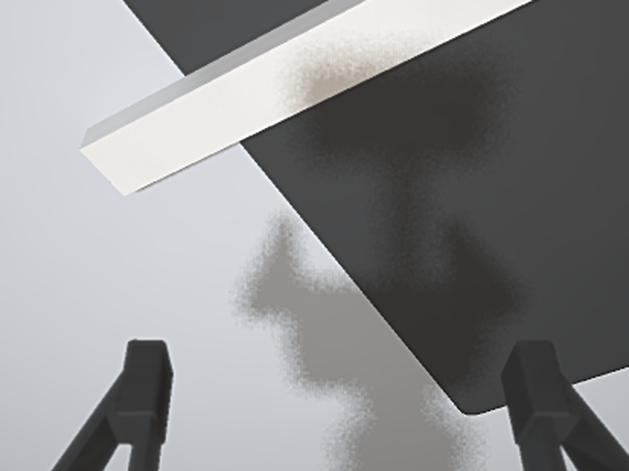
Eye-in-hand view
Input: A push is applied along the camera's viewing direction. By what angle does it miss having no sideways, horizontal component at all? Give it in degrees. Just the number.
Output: 43
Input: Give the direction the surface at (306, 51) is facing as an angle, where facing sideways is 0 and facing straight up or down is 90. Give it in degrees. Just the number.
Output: 90
